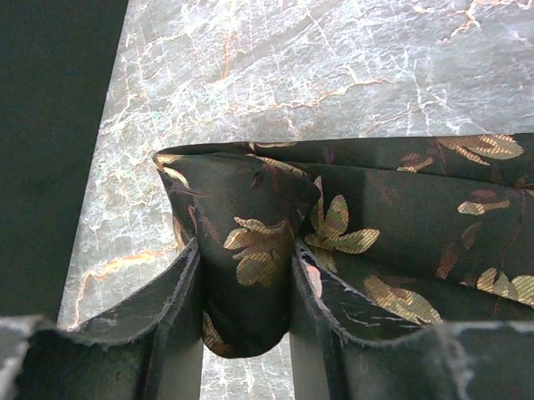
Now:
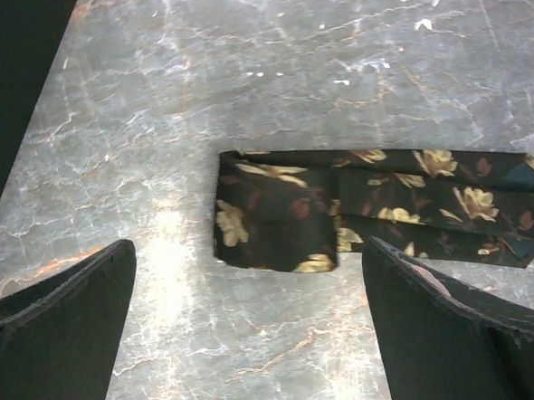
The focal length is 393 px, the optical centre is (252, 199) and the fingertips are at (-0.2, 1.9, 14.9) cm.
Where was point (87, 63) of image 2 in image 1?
[142, 36]
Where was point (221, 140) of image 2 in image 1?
[267, 112]
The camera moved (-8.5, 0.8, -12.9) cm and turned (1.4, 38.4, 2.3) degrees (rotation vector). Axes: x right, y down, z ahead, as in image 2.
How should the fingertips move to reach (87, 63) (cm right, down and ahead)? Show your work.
Same point in image 1: (142, 36)
Lens distortion: small
Without the rotation = (142, 36) rotated by (-1.4, -38.4, -2.3) degrees = (-298, -38)
Disparity in x = -298 - 87 = -385 px
Pixels from centre = -298 - 252 = -550 px
Depth = (focal length × move right - pixels from centre × move ahead) / disparity = (393 × (-8.5) - (-550) × (-12.9)) / (-385) = (-3340.5 - 7095) / (-385) = -10435.5 / (-385) = 27.1 cm
Right of the camera ≈ -11.5 cm
Down from the camera ≈ -9.4 cm
From the fingertips = (right, down, depth) - fingertips = (-11.5, -9.4, 27.1) - (-0.2, 1.9, 14.9) = (-11.3, -11.3, 12.2) cm
Between the fingers? no
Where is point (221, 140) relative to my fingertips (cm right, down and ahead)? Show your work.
Same point in image 1: (267, 112)
Lens distortion: small
Without the rotation = (267, 112) rotated by (-1.4, -38.4, -2.3) degrees = (-40, 108)
Disparity in x = -40 - 221 = -261 px
Pixels from centre = -40 - 252 = -292 px
Depth = (focal length × move right - pixels from centre × move ahead) / disparity = (393 × (-8.5) - (-292) × (-12.9)) / (-261) = (-3340.5 - 3766.8) / (-261) = -7107.3 / (-261) = 27.2 cm
Right of the camera = (x - centre x) × depth / focal length = (221 - 252) × 27.2 / 393 = -2.1 cm
Down from the camera = (y - centre y) × depth / focal length = (140 - 199) × 27.2 / 393 = -4.1 cm
From the fingertips = (right, down, depth) - fingertips = (-2.1, -4.1, 27.2) - (-0.2, 1.9, 14.9) = (-1.9, -6.0, 12.3) cm
Between the fingers? no
